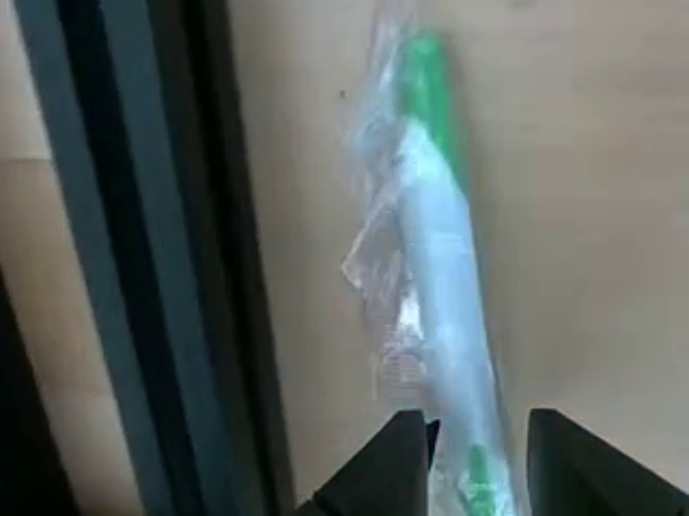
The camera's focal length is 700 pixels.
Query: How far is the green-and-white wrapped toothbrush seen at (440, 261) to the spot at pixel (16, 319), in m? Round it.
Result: It comes to 0.09 meters.
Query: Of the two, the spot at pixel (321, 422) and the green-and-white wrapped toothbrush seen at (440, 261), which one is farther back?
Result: My answer is the spot at pixel (321, 422).
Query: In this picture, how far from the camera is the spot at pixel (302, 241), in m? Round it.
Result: About 0.12 meters.
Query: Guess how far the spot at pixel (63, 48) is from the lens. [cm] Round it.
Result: About 10 centimeters.
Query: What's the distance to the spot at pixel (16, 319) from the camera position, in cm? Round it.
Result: 14 centimeters, roughly.
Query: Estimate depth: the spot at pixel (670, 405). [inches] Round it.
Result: About 4 inches from the camera.
